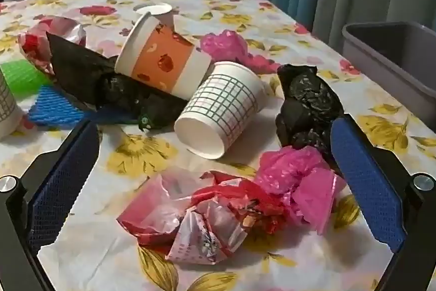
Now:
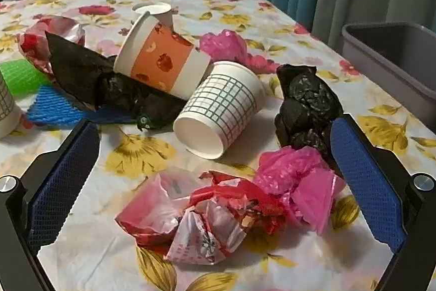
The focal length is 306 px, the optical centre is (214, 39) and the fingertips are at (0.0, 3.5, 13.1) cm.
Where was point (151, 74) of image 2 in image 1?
[152, 75]
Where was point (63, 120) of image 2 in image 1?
[64, 120]
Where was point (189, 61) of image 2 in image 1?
[190, 61]
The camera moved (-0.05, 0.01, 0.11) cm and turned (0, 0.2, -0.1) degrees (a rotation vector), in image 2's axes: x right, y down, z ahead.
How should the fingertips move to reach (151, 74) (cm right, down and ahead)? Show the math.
In image 1: (152, 75)
Lens distortion: small
Without the rotation = (152, 75) rotated by (0, -0.2, 0.1) degrees = (151, 75)
Disparity in y = 75 - 74 = 1 px, too small to triangulate
Depth ≈ 28.7 cm
Right of the camera = (x - centre x) × depth / focal length = (151 - 214) × 28.7 / 306 = -5.9 cm
Down from the camera = (y - centre y) × depth / focal length = (74 - 39) × 28.7 / 306 = 3.3 cm
From the fingertips = (right, down, depth) - fingertips = (-5.9, 3.3, 28.7) - (0.0, 3.5, 13.1) = (-5.9, -0.2, 15.6) cm
If I closed now, would that point be between the fingertips? no
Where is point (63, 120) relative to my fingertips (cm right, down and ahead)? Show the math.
In image 1: (64, 120)
Lens distortion: too large to triangulate
Depth ≈ 27.9 cm
Right of the camera ≈ -15.6 cm
Down from the camera ≈ 8.4 cm
From the fingertips = (right, down, depth) - fingertips = (-15.6, 8.4, 27.9) - (0.0, 3.5, 13.1) = (-15.6, 4.9, 14.8) cm
If I closed now, would that point be between the fingertips? no
